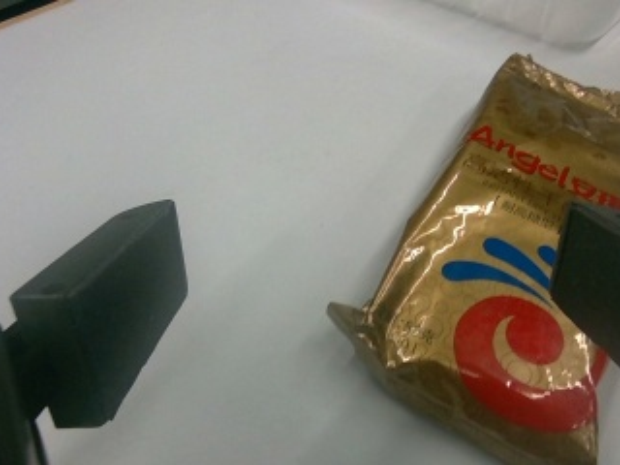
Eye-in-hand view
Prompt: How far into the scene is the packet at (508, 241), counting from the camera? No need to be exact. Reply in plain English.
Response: The depth is 0.15 m.

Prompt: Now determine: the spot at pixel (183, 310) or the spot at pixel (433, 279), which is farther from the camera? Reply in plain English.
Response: The spot at pixel (183, 310) is further.

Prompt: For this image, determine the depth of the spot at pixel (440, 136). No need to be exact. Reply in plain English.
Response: 0.22 m.

